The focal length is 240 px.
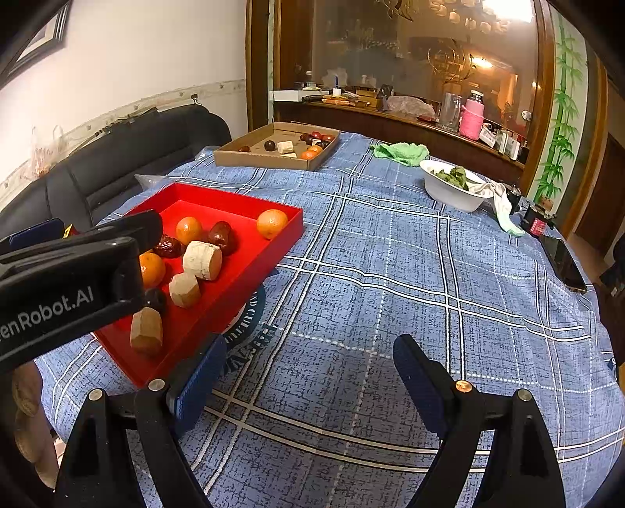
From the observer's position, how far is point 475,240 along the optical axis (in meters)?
0.272

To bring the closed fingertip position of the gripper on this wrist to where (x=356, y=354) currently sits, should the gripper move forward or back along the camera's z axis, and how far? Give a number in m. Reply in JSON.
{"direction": "forward", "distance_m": 0.046}

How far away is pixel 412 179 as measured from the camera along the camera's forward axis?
44.8cm

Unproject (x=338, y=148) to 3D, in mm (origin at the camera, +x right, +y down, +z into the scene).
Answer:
(75, -313, 560)

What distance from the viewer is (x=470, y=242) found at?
275 millimetres

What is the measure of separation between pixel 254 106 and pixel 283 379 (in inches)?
60.40

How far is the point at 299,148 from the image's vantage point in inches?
20.79

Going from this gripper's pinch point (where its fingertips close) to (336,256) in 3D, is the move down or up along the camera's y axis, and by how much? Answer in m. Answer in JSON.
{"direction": "up", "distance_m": 0.051}

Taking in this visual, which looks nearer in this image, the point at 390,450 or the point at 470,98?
the point at 390,450

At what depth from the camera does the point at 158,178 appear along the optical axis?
2.473 ft

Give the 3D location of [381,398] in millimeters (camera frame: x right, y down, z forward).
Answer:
(52, 92, 148)

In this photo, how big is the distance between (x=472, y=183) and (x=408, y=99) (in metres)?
0.749

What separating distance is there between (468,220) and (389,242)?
17.6cm

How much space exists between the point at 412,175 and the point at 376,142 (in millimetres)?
224

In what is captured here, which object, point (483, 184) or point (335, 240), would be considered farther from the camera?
point (483, 184)

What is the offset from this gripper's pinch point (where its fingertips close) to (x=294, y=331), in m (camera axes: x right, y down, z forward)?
(-0.013, 0.014, 0.060)

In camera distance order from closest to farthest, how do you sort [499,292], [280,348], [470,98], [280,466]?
[280,466] → [280,348] → [499,292] → [470,98]

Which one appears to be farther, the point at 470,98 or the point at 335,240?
the point at 470,98

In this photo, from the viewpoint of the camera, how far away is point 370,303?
210mm

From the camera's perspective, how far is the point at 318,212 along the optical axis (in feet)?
1.067

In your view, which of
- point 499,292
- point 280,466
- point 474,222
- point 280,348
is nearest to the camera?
point 280,466

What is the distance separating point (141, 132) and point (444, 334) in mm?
1355

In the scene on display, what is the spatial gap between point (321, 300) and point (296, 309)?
2.4 centimetres

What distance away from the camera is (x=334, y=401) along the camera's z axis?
14.7cm

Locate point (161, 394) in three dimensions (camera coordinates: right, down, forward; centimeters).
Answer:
(-4.9, 4.1, 6.1)

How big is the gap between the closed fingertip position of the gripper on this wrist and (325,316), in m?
0.073

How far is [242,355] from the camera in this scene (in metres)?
0.171
